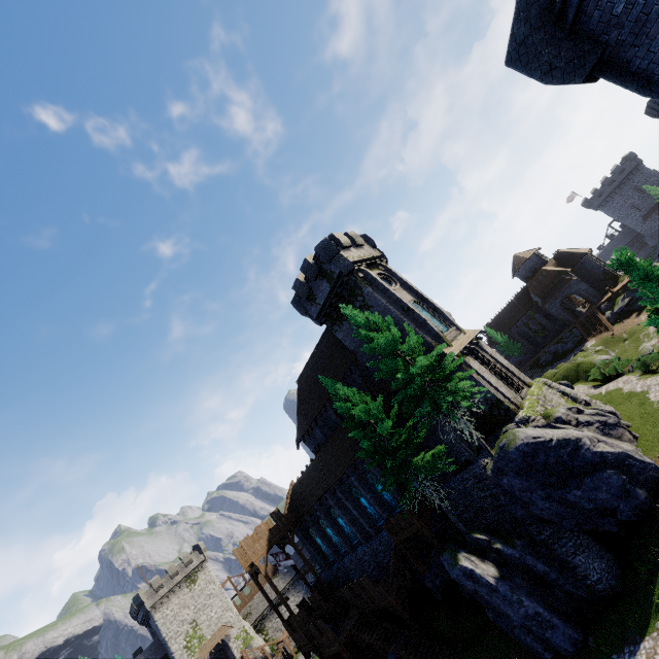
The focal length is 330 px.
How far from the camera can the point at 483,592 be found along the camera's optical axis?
18.2 meters

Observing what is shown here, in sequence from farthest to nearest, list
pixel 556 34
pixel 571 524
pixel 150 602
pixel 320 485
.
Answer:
pixel 150 602
pixel 320 485
pixel 571 524
pixel 556 34

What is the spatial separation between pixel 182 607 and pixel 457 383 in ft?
201

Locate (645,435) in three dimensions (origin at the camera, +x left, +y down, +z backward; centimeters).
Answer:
(-1880, 629, -1962)

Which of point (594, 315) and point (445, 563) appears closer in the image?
point (445, 563)

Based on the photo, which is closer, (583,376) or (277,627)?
(583,376)

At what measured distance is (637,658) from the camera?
544 inches

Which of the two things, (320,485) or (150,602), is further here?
(150,602)

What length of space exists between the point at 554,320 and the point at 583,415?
41693 mm

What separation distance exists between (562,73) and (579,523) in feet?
67.5

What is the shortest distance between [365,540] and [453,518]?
13.6 metres

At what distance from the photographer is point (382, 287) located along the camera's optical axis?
2764 centimetres

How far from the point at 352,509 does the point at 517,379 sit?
18709mm

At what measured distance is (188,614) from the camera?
5219 cm

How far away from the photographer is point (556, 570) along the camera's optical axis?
720 inches

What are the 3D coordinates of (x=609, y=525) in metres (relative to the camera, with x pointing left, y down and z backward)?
(-14.41, 10.11, -16.98)

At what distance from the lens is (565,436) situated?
57.7 feet

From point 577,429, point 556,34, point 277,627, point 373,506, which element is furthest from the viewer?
point 277,627

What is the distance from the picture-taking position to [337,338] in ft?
108

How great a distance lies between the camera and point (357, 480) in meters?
29.7

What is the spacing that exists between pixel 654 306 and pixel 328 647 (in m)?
33.1

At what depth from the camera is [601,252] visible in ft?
251

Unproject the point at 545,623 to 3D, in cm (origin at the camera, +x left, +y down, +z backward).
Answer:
(-1106, 1507, -1689)
